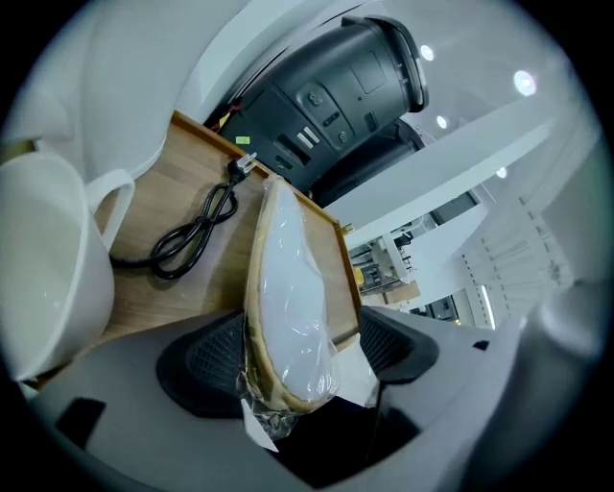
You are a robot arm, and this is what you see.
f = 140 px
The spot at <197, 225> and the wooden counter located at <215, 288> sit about 0.062 meters from each other.
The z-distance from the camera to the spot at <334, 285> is 0.281 meters.
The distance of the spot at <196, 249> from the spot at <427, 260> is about 4.633 meters.
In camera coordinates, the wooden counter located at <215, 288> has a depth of 0.121 meters.
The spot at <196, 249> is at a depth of 0.105 meters.
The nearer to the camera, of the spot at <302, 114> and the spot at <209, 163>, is the spot at <209, 163>.
